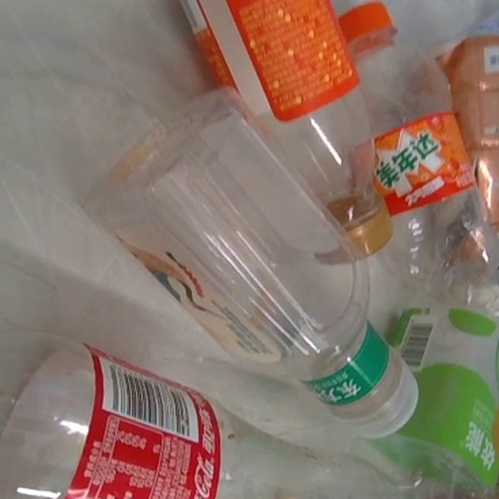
If we want the orange-labelled bottle at (278, 15) and the red-labelled cola bottle at (135, 457) less likely to touch, which way should the orange-labelled bottle at (278, 15) be nudged sideways in the picture, left or right?
right
Measuring horizontal pixel position from the image's left edge, is the red-labelled cola bottle at (135, 457) farther from that edge than the orange-labelled bottle at (278, 15)?
no
